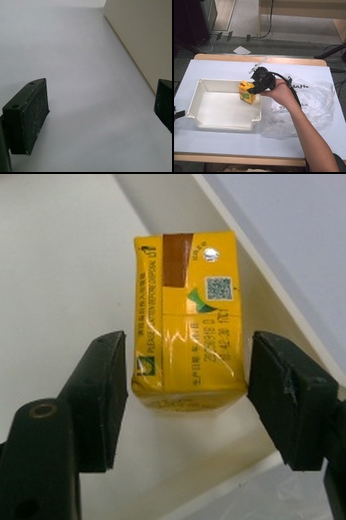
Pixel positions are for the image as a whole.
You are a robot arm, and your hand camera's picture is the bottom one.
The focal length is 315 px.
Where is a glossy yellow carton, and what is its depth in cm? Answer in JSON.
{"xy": [188, 318], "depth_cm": 11.2}
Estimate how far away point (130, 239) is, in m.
0.244
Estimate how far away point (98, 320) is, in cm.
22.6
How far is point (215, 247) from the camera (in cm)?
11.8
